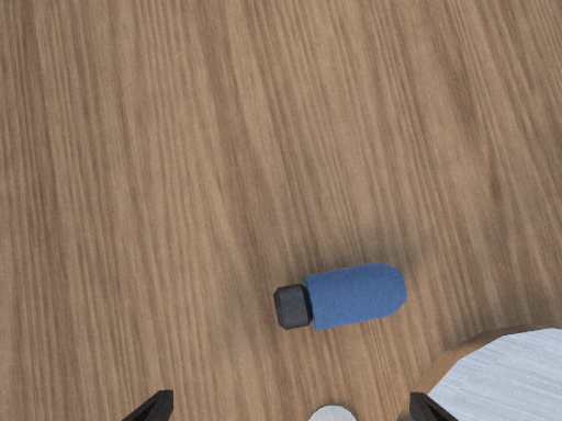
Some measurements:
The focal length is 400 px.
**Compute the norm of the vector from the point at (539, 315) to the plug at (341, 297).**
Approximately 9.2 cm

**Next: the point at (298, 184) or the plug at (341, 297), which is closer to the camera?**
The plug at (341, 297)

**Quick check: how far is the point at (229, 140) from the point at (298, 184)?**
Approximately 3.7 cm

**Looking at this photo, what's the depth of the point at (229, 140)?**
Approximately 18.2 cm

